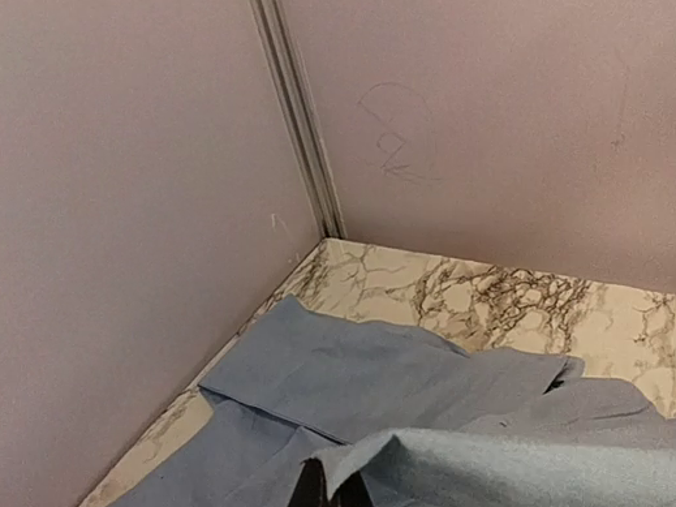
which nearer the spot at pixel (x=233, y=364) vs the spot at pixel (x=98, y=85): The spot at pixel (x=98, y=85).
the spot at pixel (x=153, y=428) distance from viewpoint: 48.3 cm.
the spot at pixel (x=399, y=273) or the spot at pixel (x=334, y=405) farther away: The spot at pixel (x=399, y=273).
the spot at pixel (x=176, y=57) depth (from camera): 46.2 cm.
